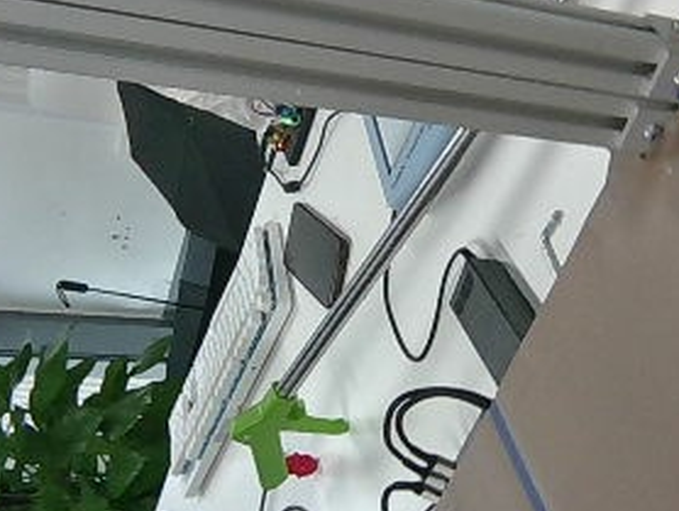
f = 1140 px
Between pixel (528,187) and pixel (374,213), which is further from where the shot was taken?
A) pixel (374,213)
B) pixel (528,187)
A)
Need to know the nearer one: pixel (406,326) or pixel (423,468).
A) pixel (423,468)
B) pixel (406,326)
A)
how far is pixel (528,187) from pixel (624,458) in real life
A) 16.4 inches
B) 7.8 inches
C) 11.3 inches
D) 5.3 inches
C)
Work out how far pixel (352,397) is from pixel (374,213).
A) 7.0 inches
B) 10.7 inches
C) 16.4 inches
A)
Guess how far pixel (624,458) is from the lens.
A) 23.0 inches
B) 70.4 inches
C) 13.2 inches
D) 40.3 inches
A)
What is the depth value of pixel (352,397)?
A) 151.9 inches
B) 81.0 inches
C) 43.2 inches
C)
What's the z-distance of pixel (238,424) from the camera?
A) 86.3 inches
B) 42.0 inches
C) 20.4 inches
B)
